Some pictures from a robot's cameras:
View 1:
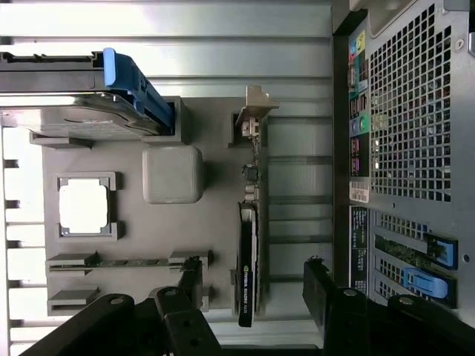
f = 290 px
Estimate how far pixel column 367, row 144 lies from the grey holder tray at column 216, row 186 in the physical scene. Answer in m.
0.14 m.
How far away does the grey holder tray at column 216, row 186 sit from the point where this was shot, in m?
0.29 m.
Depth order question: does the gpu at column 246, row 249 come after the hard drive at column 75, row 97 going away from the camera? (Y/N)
Y.
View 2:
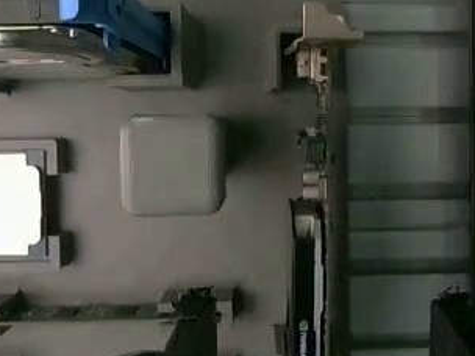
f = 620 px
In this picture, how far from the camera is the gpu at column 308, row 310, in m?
0.24 m.
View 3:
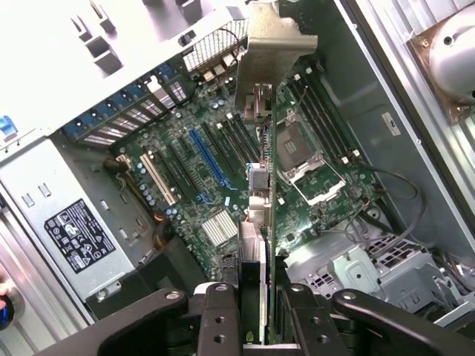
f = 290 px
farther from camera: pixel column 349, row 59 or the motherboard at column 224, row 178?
The motherboard at column 224, row 178.
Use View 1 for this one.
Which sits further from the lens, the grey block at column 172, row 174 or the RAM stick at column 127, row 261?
The RAM stick.
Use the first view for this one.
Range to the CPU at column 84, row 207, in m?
0.27 m.
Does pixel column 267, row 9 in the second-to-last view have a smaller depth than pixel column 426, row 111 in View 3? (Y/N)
Y.
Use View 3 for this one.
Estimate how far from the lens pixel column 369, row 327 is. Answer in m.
0.09 m.
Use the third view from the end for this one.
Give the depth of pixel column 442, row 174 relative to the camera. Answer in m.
0.16 m.
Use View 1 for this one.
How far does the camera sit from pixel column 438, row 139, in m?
0.16 m.
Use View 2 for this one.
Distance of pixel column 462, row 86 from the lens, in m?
0.31 m.
